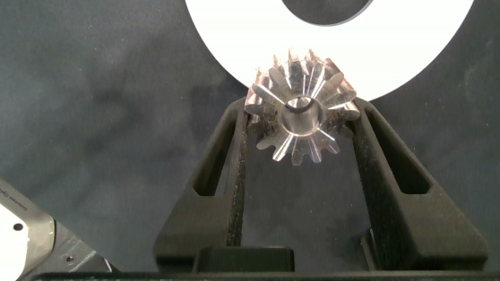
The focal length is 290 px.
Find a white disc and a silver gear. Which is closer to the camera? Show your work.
White disc: pixel (222, 12), depth: about 14.4 cm
Silver gear: pixel (299, 112), depth: about 10.4 cm
Compare the depths: 10.4 < 14.4
Answer: silver gear
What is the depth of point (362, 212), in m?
0.196
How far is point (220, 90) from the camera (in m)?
0.165
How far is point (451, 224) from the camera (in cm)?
6.8
